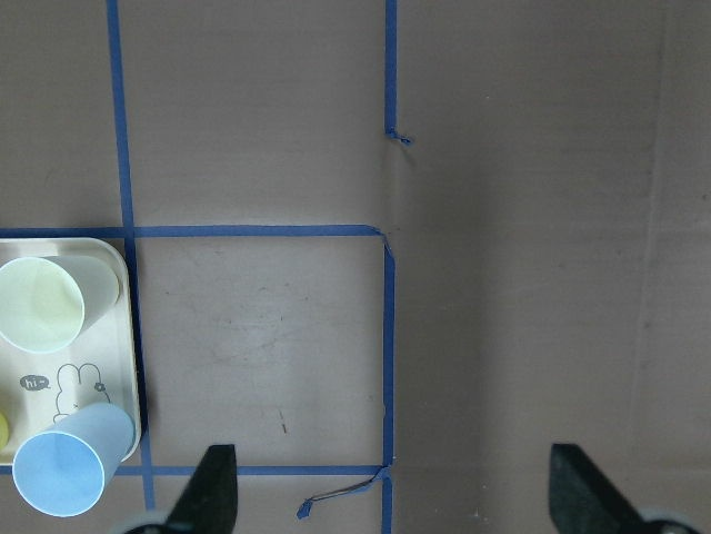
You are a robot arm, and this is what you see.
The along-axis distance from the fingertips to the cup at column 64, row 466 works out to 29.0 cm.
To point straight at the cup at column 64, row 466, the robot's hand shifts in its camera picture down.
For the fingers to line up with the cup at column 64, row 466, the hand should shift 28.2 cm to the left.
